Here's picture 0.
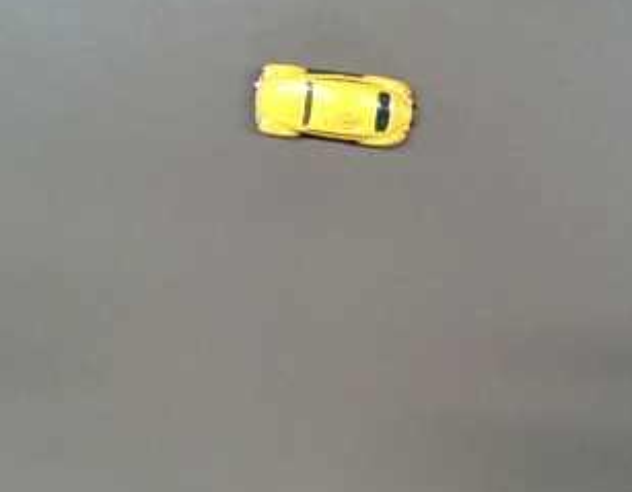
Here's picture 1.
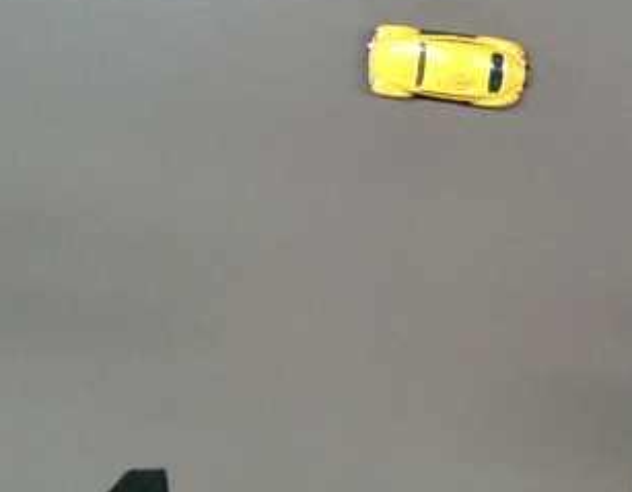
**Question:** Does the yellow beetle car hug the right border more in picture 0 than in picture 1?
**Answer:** No.

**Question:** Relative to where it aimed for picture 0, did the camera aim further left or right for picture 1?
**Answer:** Left.

